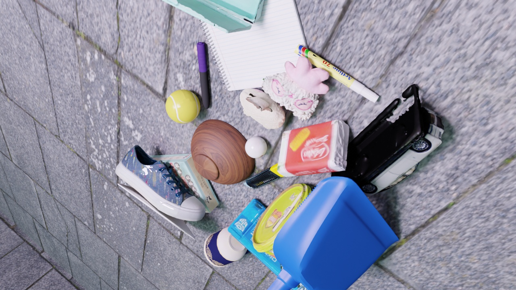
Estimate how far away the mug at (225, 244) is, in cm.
89.8
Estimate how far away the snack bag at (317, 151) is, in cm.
57.9
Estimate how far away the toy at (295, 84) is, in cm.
54.3
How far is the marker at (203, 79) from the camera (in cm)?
67.2
